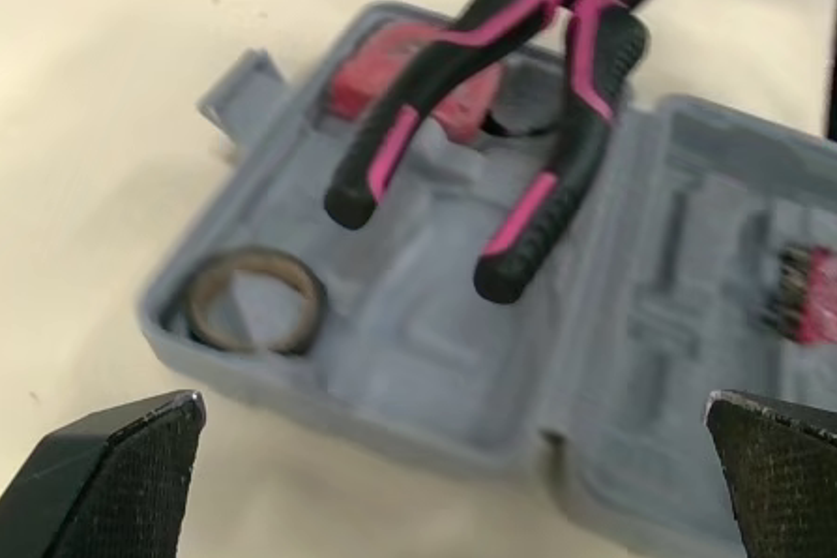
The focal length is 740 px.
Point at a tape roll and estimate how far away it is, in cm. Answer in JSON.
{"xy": [210, 279], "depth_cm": 22.3}
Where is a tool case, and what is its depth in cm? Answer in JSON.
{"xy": [594, 373], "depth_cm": 21.4}
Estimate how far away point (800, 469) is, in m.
0.081
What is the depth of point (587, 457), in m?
0.195
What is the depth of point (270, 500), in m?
0.197
